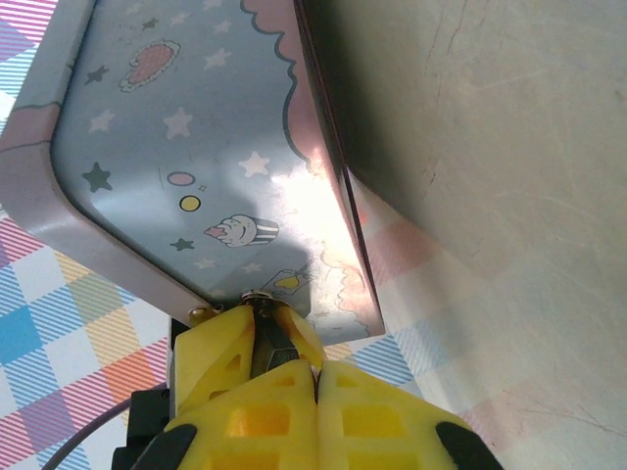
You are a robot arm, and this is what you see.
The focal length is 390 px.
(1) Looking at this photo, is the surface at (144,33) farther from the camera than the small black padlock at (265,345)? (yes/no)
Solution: No.
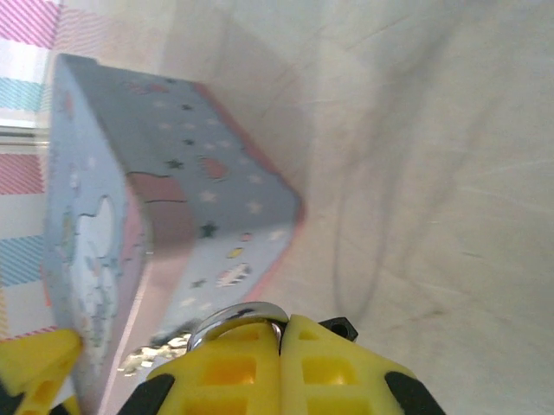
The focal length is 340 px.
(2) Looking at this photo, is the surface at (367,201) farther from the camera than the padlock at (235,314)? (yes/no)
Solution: Yes.
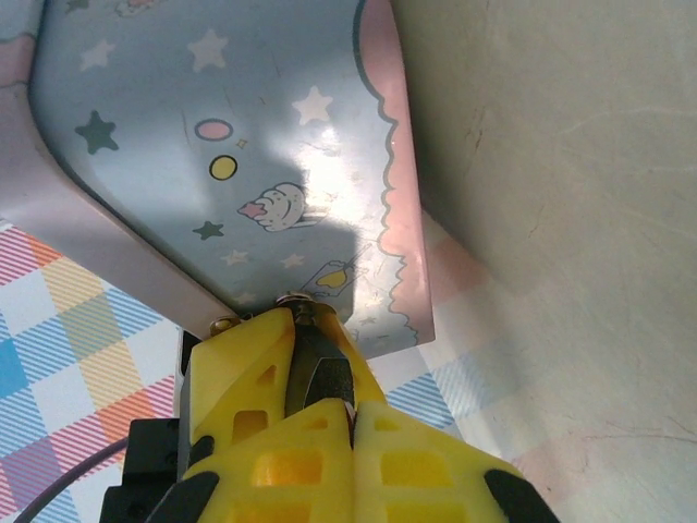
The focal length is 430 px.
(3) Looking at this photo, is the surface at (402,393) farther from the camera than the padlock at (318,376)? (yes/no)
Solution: Yes.
